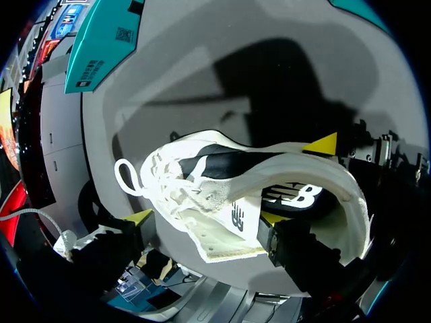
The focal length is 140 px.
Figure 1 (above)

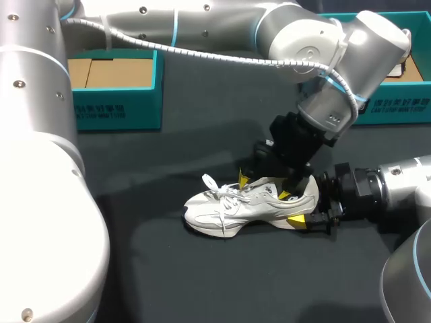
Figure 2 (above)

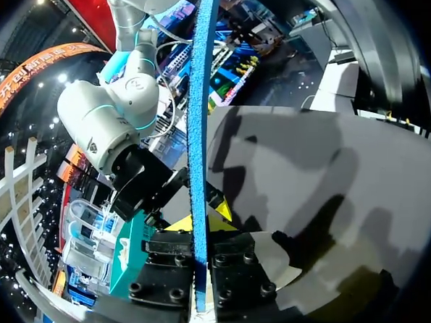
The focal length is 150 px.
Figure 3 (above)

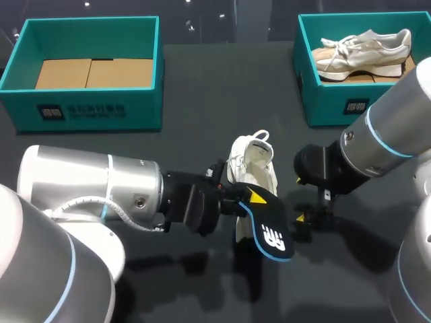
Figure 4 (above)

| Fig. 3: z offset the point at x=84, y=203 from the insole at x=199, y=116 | 3924 millimeters |
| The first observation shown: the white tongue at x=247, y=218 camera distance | 90 millimeters |
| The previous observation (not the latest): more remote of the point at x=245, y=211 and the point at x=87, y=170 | the point at x=87, y=170 |
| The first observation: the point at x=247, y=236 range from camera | 92 millimeters |
